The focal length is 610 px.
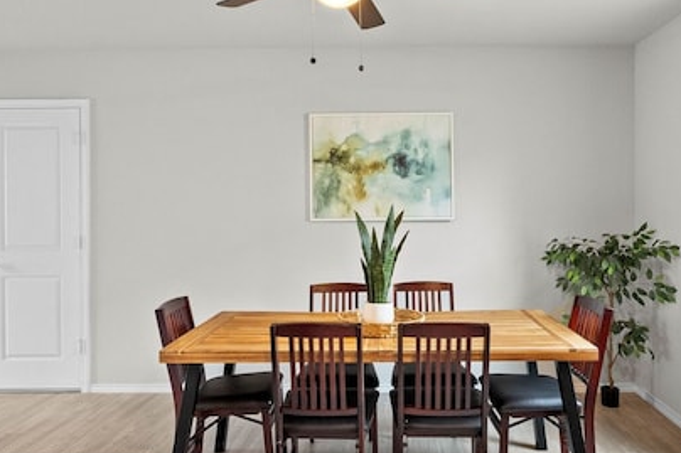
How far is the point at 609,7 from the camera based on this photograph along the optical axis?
11.5 ft

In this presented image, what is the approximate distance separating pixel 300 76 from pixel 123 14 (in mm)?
1276

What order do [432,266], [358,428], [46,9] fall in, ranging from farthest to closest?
[432,266]
[46,9]
[358,428]

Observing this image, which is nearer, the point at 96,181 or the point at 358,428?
the point at 358,428

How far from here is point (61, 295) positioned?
15.3 ft

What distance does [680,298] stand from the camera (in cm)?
369

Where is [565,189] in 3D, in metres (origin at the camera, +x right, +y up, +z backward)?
(1.68, 0.28, -4.39)

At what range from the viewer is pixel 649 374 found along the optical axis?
13.6 feet

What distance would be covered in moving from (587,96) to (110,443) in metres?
3.94

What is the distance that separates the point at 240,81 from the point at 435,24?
1.54 meters

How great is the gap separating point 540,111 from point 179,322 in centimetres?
294

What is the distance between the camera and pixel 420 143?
443cm

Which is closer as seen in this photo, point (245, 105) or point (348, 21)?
point (348, 21)

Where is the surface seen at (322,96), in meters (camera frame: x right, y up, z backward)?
(-0.13, 0.97, -4.51)

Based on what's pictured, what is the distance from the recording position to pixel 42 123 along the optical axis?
4.64 metres

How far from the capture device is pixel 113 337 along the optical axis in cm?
465

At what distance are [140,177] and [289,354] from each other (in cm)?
260

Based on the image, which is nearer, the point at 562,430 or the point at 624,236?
the point at 562,430

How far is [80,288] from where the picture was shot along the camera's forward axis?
4653 mm

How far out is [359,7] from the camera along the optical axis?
2664 mm

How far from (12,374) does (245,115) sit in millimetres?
2590

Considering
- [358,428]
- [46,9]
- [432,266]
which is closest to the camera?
[358,428]

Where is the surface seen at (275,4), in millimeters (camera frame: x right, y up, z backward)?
(-378, 1313, -3576)
